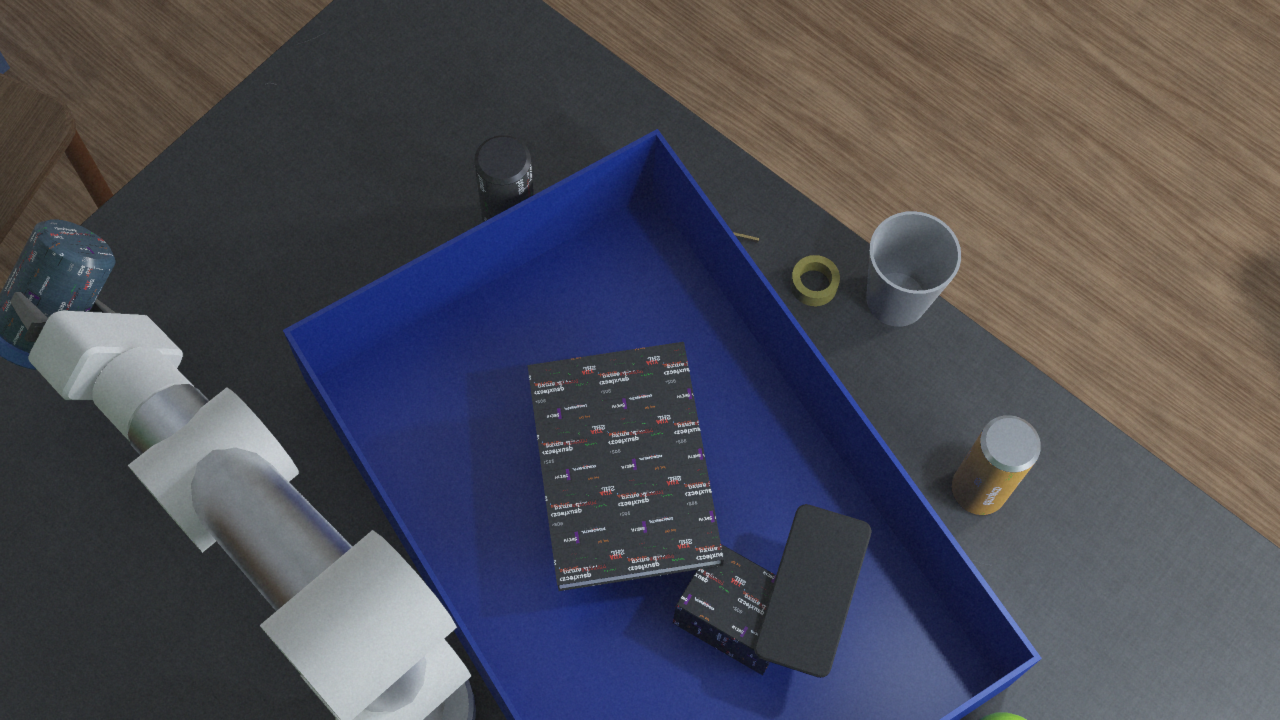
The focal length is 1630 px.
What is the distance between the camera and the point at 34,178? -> approximately 2.09 metres
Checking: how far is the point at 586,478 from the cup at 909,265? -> approximately 0.40 metres
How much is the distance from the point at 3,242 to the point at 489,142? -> approximately 1.34 metres
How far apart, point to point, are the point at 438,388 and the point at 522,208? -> approximately 0.20 metres
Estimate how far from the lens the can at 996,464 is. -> approximately 1.42 metres
